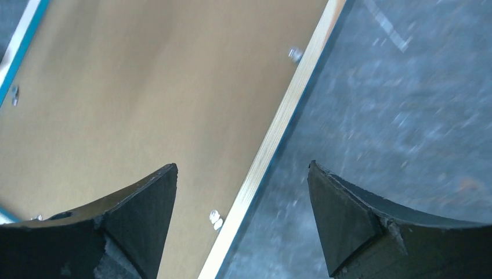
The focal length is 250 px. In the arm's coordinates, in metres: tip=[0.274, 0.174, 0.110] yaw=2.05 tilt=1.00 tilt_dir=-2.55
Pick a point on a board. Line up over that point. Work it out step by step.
Board: pixel (145, 87)
Spot straight below the gripper: (260, 167)
Gap right in the picture ≈ -0.127 m
Gap up in the picture ≈ 0.087 m
Picture right, in the arm's axes = (cos(yaw), sin(yaw)) = (cos(2.05), sin(2.05)) = (-0.461, 0.887)
Picture up, in the arm's axes = (-sin(yaw), cos(yaw)) = (-0.887, -0.461)
Move = gap right × picture right + gap up × picture up = -0.127 × (-0.461, 0.887) + 0.087 × (-0.887, -0.461) = (-0.019, -0.153) m
New position = tip + move = (0.274, 0.174) + (-0.019, -0.153) = (0.255, 0.021) m
Distance to move = √((-0.019)² + (-0.153)²) = 0.154 m
Lined up before the move (within 0.02 m)? 0.154 ≥ 0.02, so no
